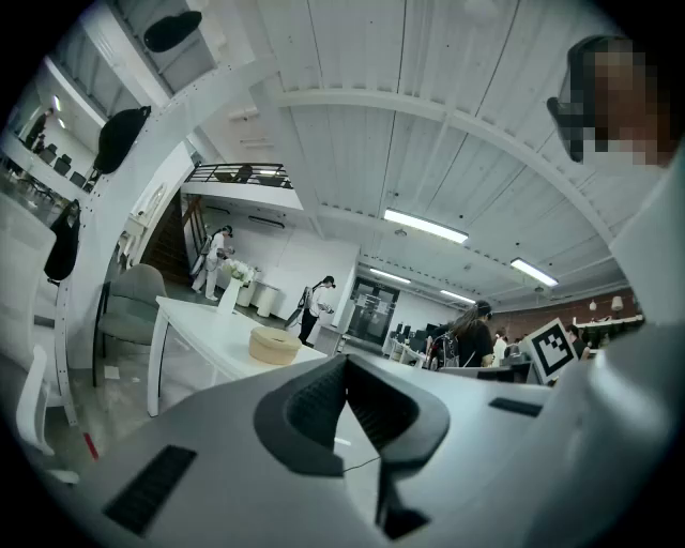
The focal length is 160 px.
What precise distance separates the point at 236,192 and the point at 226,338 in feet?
14.301

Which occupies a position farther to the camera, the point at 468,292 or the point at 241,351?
the point at 468,292

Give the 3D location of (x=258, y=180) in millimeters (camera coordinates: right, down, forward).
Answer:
(-2276, -2593, 3773)

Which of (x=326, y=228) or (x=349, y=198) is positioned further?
(x=326, y=228)

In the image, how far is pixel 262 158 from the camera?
402.2 cm

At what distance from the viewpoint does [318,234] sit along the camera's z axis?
13.675 ft

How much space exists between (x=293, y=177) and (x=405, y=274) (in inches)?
145.18

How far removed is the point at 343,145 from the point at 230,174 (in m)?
4.425

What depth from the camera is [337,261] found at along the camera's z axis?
3.976 m

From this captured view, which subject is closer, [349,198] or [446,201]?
[446,201]

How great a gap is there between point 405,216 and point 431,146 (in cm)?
89.2

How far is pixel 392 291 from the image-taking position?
493.1 centimetres

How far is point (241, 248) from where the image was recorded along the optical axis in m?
4.148

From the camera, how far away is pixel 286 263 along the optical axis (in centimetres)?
400.6

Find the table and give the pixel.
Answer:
(194,322)

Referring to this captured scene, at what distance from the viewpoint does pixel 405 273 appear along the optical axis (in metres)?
4.435

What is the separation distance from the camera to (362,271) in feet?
15.993

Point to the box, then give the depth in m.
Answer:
(276, 344), 0.545 m

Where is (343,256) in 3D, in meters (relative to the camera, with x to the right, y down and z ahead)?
(0.033, -0.464, 4.008)
